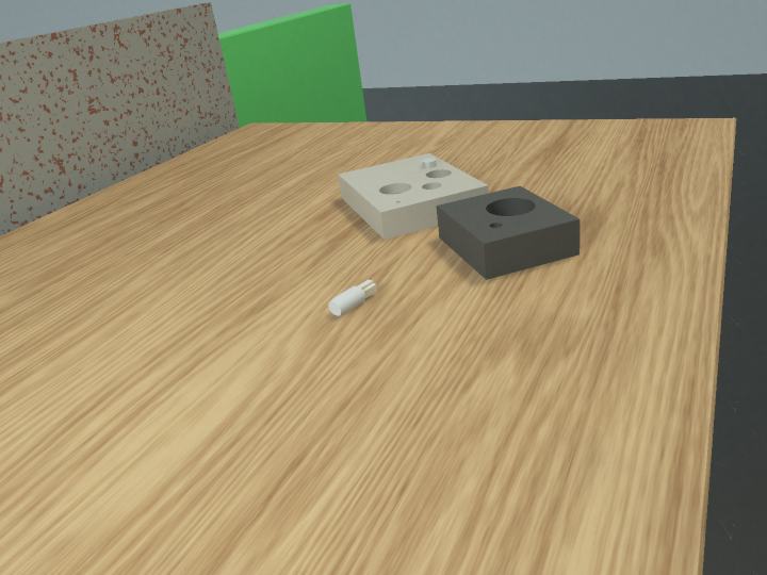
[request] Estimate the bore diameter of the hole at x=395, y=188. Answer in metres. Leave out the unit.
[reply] 0.034
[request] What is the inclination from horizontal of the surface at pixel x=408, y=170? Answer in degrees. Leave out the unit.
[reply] 0
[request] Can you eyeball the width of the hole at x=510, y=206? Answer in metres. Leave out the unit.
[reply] 0.043
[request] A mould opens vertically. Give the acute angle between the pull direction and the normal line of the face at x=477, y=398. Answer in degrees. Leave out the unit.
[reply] 0
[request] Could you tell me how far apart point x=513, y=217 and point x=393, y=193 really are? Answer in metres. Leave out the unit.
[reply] 0.175
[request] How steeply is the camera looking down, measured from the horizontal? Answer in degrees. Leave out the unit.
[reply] 27
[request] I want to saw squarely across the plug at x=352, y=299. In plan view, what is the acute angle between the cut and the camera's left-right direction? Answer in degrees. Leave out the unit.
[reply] 46
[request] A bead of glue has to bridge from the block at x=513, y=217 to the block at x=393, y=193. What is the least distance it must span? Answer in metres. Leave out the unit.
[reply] 0.028
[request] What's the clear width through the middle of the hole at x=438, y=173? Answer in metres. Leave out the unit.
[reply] 0.028
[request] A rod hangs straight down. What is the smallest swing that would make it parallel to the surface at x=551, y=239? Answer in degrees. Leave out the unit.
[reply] 0
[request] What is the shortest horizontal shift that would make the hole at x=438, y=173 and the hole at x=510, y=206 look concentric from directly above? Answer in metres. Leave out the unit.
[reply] 0.141
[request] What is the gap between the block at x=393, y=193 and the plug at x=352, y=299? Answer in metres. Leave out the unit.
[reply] 0.106
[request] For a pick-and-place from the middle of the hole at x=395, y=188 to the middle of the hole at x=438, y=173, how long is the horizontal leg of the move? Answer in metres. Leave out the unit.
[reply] 0.057
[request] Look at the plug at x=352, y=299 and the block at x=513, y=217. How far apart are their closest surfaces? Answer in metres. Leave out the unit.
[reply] 0.086
